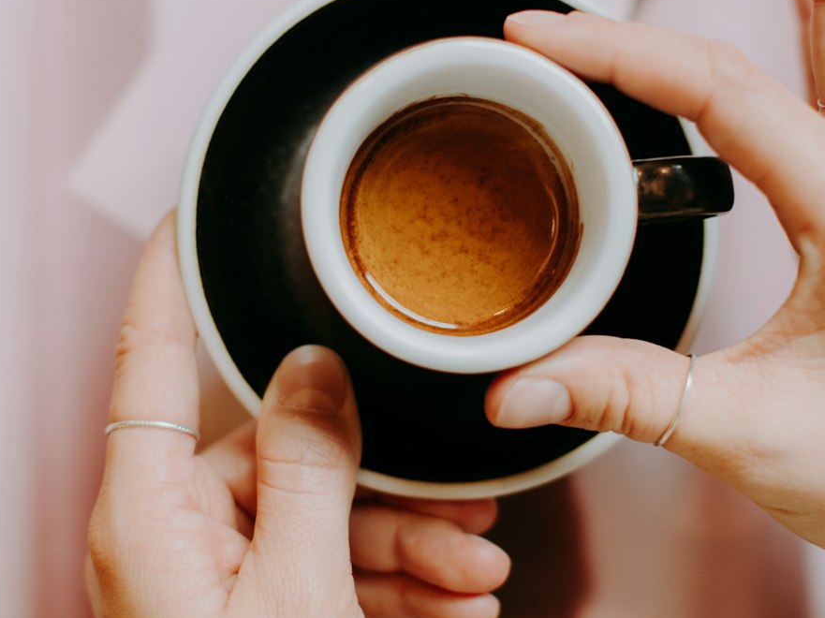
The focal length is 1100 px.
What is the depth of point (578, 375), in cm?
20.7
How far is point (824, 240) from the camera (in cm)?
20.4
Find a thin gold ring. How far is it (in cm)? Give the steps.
Position in the image: (151, 425)
Endpoints: (108, 425), (198, 432)
Apparent span = √((198 − 108)² + (432 − 425)²) = 90 px
Real span ≈ 1.9 cm
Distance from the camera = focal length × real span / apparent span = 1100 × 1.9 / 90 = 23.2 cm
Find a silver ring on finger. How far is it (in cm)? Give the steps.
Position in the image: (679, 405)
Endpoints: (662, 446), (696, 355)
Apparent span = √((696 − 662)² + (446 − 355)²) = 97 px
Real span ≈ 1.9 cm
Distance from the camera = focal length × real span / apparent span = 1100 × 1.9 / 97 = 21.5 cm
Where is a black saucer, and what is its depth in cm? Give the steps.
Position in the image: (285, 274)
Endpoints: (272, 47), (553, 460)
Apparent span = √((553 − 272)² + (460 − 47)²) = 500 px
Real span ≈ 11.0 cm
Distance from the camera = focal length × real span / apparent span = 1100 × 11.0 / 500 = 24.2 cm
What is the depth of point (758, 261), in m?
0.298
